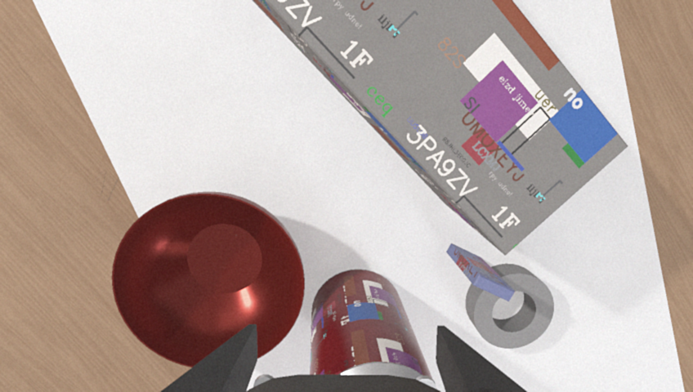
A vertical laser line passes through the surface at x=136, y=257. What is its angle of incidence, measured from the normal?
61 degrees

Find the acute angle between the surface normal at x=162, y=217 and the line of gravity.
56 degrees

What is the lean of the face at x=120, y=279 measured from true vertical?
8 degrees

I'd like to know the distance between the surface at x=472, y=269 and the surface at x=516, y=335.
3.3 in

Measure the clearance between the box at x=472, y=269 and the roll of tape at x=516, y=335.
0.3 in

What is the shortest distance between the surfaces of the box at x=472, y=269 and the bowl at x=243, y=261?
4.0 in

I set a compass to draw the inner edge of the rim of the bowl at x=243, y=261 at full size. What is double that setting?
4.4 in

